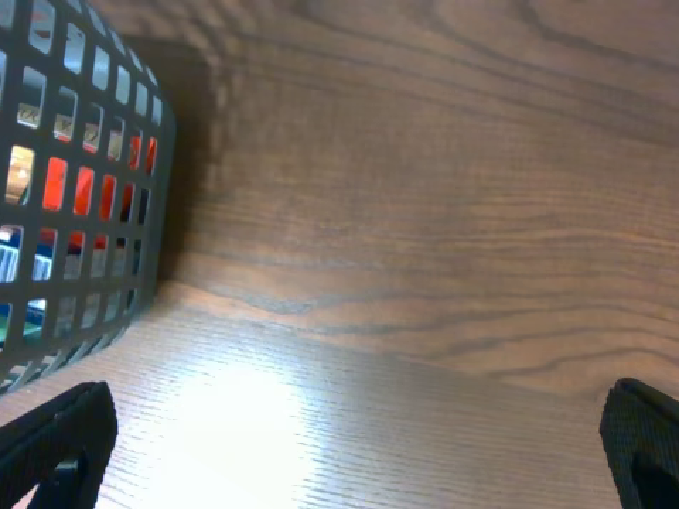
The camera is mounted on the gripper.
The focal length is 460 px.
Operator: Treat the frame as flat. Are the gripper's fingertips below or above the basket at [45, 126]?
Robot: below
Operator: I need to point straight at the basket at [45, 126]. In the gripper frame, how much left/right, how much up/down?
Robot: 15.1 centimeters left / 3.6 centimeters up
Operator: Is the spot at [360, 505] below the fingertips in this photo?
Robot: yes
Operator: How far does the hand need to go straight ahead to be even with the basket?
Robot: 14.9 centimeters
